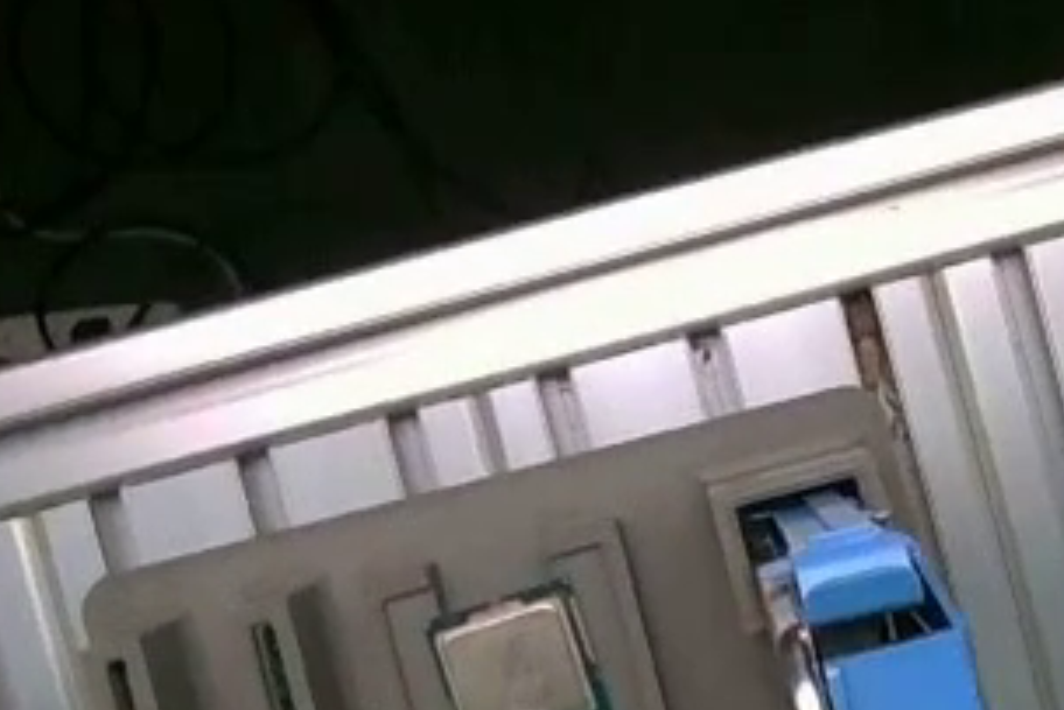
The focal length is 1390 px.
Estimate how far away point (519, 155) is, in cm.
119.0
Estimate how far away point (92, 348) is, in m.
0.353
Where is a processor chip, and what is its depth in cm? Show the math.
Position in the image: (519, 666)
Edges: (451, 694), (584, 653)
Apparent size = √((584 − 451)² + (694 − 653)²) = 139 px
Actual size ≈ 3.4 cm
Distance = focal length × actual size / apparent size = 1390 × 3.4 / 139 = 34.0 cm
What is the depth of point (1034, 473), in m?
0.354
